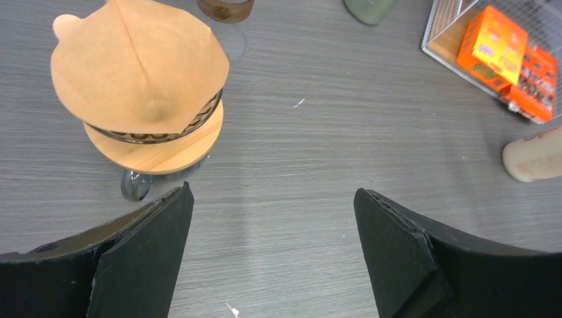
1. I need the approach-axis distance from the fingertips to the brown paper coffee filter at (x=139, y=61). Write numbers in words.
Four inches.
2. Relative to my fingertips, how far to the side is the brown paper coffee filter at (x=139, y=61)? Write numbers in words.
Left: four inches.
